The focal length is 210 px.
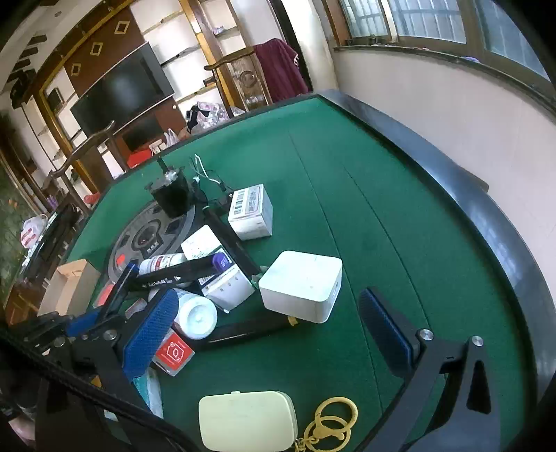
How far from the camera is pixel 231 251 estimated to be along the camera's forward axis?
0.625 feet

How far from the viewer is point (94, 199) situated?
2.00 m

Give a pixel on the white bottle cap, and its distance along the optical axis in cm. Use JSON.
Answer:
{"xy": [196, 316], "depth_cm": 13.9}

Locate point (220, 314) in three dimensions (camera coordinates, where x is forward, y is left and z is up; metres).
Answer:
(0.174, 0.042, -0.074)

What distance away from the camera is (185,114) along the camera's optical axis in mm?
1876

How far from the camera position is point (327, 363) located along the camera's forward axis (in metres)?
0.12

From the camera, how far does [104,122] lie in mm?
1617

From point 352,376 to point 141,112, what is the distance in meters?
2.44

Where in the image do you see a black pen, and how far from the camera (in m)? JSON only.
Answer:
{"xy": [250, 329], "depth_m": 0.148}

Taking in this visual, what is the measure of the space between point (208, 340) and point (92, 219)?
629 mm

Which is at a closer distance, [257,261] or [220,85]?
[257,261]

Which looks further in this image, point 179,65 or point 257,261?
point 179,65

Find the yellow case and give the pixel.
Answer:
(247,421)

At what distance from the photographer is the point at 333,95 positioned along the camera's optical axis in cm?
47.6

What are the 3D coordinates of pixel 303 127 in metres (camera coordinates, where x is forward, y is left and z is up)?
(0.387, -0.069, 0.202)

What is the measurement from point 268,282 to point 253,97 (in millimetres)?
1213

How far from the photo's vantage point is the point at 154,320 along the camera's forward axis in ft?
0.26

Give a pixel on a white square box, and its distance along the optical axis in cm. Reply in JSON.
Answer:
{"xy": [302, 285], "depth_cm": 13.6}

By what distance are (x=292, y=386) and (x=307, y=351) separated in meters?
0.03

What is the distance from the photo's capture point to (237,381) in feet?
0.43

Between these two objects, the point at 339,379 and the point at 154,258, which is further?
the point at 154,258
